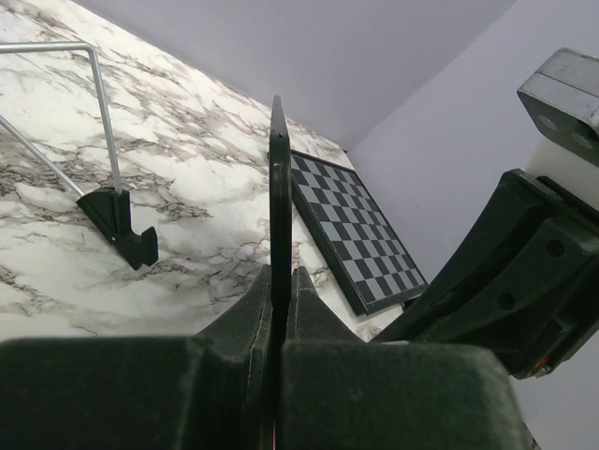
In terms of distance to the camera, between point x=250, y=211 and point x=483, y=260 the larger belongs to point x=250, y=211.
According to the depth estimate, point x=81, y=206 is 28.8 cm from the camera.
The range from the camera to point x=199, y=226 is 39.4 cm.
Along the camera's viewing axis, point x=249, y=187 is 51.4 cm out.
